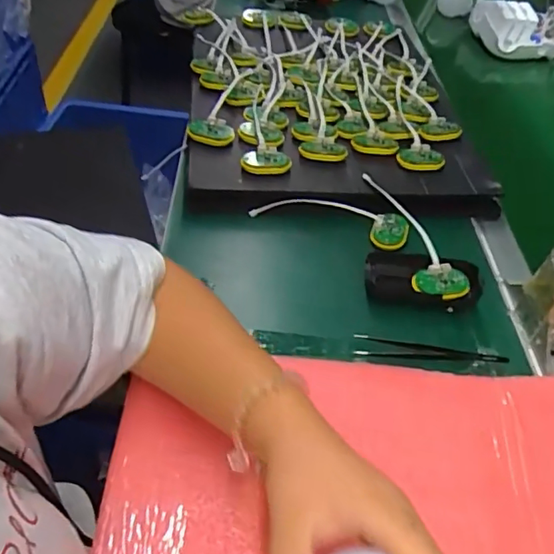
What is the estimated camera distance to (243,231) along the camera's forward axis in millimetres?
591

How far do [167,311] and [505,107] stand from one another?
0.89 m

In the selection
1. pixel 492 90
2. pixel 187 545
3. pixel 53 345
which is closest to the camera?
pixel 53 345

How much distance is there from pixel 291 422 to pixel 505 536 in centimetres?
18.7

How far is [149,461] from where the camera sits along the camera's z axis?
1.222 feet

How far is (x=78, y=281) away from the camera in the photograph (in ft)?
1.04

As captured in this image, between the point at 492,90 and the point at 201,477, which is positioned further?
the point at 492,90

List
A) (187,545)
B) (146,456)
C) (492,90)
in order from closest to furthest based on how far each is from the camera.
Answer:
(187,545) → (146,456) → (492,90)

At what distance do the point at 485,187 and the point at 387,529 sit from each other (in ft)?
1.52

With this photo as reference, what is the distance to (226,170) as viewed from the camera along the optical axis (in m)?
0.60

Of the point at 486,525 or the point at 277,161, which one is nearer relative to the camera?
the point at 486,525

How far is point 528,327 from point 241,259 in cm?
31.0

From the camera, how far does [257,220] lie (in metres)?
0.58

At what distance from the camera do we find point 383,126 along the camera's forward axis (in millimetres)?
669

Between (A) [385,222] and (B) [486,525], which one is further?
(A) [385,222]

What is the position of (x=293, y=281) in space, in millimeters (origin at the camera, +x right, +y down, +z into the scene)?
(20, 5, 604)

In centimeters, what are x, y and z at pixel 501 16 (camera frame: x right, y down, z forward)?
(42.1, -48.7, 98.1)

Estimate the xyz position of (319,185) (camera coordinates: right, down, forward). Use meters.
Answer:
(0.048, -0.103, 0.588)

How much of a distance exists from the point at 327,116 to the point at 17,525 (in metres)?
0.57

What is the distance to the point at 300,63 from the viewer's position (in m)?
0.76

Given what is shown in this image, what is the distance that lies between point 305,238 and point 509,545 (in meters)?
0.34

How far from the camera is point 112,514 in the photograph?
1.121ft

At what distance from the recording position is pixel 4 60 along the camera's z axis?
1557 mm
